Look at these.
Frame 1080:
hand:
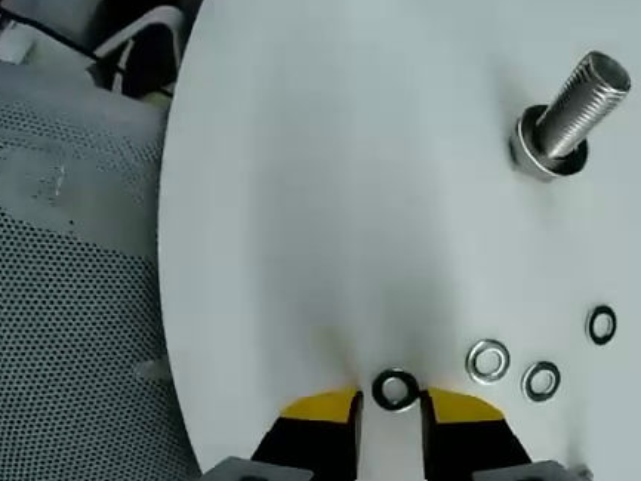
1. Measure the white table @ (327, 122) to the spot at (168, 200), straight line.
4.0in.
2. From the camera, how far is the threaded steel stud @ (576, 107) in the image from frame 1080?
2.9in.
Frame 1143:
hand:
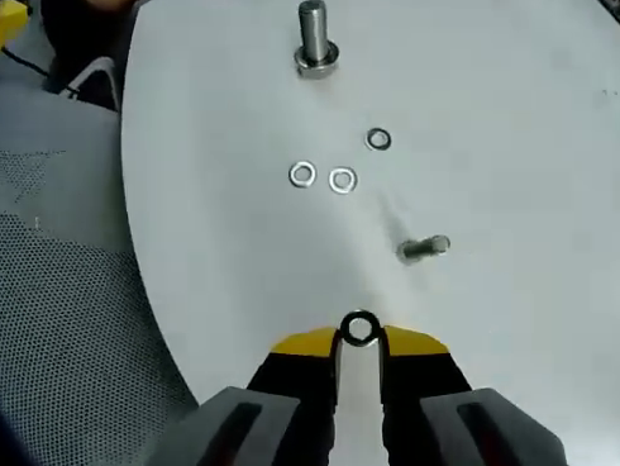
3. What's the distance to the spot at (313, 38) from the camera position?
6.1in.
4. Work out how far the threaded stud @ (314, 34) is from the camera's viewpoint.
6.0in.
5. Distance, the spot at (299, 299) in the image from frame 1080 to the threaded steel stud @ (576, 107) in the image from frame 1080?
5.3in.
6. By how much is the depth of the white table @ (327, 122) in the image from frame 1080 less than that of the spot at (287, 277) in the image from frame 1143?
1.1in.
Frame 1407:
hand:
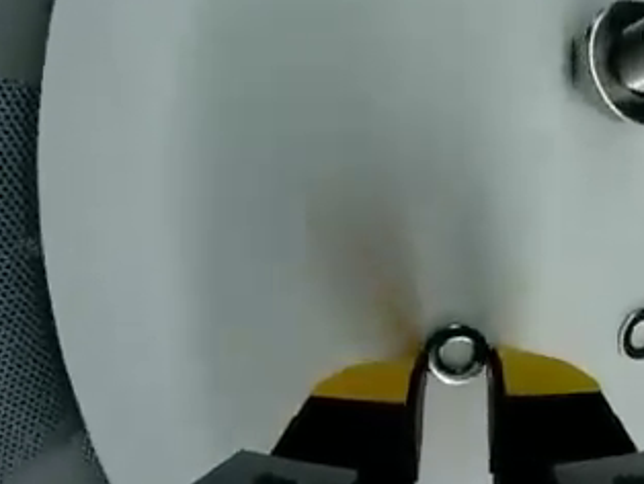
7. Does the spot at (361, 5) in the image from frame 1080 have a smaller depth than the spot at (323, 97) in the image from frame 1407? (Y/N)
N.
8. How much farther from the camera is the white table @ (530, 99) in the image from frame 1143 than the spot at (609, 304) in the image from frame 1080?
2.9in.
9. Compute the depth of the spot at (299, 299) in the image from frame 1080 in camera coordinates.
5.3in.
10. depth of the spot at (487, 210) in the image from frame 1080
4.7in.
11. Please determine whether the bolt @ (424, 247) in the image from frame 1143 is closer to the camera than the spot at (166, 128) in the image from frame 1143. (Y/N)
Y.
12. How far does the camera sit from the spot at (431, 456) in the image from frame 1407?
5.3in.
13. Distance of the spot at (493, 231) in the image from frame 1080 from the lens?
4.7in.
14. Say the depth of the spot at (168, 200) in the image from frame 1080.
6.5in.
